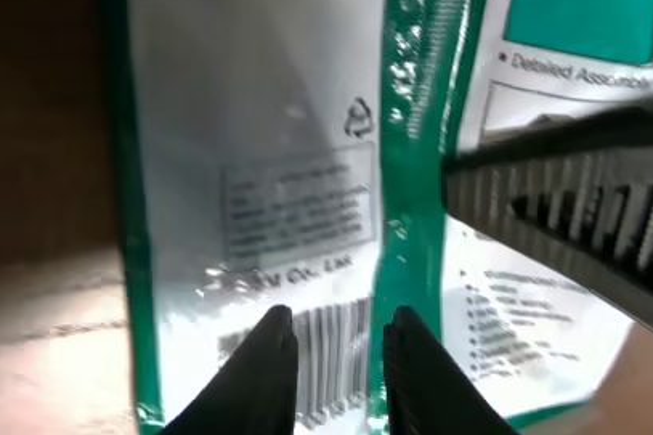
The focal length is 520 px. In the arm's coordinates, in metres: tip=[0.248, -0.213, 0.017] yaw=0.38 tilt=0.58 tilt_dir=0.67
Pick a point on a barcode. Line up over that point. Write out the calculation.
Barcode: pixel (331, 341)
Where the gripper would land: (281, 282)
Error right in the image ≈ 0.011 m
Error up in the image ≈ -0.017 m
Image right, in the arm's axes = (cos(yaw), sin(yaw)) = (cos(0.38), sin(0.38)) = (0.929, 0.371)
Image up, in the arm's axes = (-sin(yaw), cos(yaw)) = (-0.371, 0.929)
Move = error right · image right + error up · image up = 0.011 · (0.929, 0.371) + (-0.017) · (-0.371, 0.929) = (0.017, -0.012) m
Goal = tip + move = (0.248, -0.213) + (0.017, -0.012) = (0.265, -0.225) m
Distance to move = √(0.017² + (-0.012)²) = 0.021 m
Lined up before moving (within 0.02 m)? 0.021 ≥ 0.02, so no
